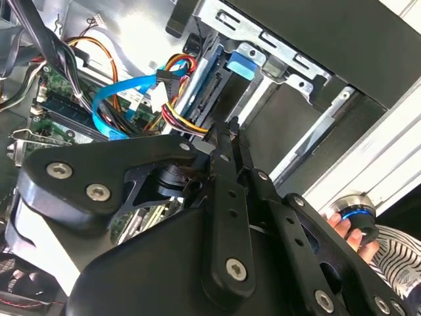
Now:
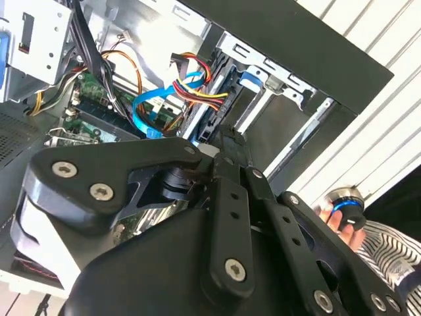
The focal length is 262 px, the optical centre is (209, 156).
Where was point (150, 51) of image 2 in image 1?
[127, 38]
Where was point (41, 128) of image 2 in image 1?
[4, 130]
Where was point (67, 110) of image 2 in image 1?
[32, 109]
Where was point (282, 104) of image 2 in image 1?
[285, 97]
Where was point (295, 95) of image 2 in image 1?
[302, 84]
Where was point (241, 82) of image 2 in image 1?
[229, 66]
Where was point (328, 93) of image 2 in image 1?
[348, 79]
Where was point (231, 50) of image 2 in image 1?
[214, 19]
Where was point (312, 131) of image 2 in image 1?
[325, 131]
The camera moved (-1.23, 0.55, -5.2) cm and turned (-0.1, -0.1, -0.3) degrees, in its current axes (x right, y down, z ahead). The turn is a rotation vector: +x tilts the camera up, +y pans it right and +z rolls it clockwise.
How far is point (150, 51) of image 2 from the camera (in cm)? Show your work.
In image 1: (127, 38)
Lens distortion: small
Corrected for the turn = (127, 38) rotated by (0.1, 0.1, 0.3) degrees = (128, 37)
Shift in x = 128 - 150 = -22 px
Pixels from centre = 128 - 209 = -81 px
Depth = (focal length × move right - pixels from centre × move ahead) / shift = (262 × (-1.23) - (-81) × (-5.2)) / (-22) = (-322.26 - 421.2) / (-22) = -743.46 / (-22) = 33.8 cm
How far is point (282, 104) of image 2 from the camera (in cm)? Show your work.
In image 1: (285, 97)
Lens distortion: small
Corrected for the turn = (285, 97) rotated by (0.1, 0.1, 0.3) degrees = (286, 97)
Shift in y = 97 - 104 = -7 px, too small to triangulate
Estimated depth ≈ 32.0 cm
